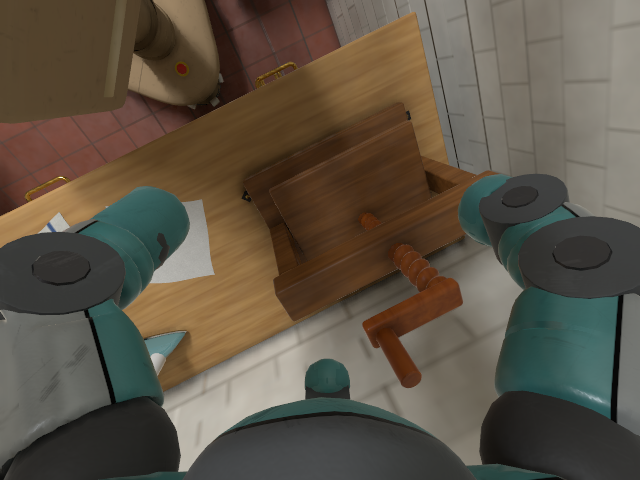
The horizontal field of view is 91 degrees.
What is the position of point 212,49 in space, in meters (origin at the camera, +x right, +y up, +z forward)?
(-0.389, 0.689, 1.130)

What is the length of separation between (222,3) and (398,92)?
103.5cm

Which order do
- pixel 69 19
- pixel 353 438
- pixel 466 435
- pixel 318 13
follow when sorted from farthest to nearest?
pixel 318 13 > pixel 466 435 > pixel 69 19 > pixel 353 438

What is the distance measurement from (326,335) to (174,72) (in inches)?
41.72

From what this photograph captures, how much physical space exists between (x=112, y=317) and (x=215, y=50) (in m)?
1.335

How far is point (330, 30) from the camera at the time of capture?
1410mm

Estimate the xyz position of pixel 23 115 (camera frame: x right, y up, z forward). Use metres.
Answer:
(-0.246, 0.103, 0.259)

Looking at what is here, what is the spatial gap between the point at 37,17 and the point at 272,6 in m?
1.358

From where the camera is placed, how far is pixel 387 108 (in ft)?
2.304

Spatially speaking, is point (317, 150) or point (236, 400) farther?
point (236, 400)

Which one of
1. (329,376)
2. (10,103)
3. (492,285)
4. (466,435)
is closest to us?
(329,376)

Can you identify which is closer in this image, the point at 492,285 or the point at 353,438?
the point at 353,438

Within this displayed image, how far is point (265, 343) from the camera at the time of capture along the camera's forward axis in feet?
3.001

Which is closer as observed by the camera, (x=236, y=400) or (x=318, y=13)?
(x=236, y=400)

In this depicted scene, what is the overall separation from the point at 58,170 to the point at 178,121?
57.3 centimetres

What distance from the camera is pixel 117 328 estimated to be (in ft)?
0.203

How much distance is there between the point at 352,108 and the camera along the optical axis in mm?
702

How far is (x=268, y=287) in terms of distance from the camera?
846 millimetres

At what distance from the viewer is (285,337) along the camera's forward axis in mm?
901

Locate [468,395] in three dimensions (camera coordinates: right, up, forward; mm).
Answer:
(275, -287, 578)

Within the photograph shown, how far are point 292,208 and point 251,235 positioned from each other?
21.1 cm

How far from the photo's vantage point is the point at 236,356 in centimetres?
92.0

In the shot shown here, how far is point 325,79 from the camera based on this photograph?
664mm
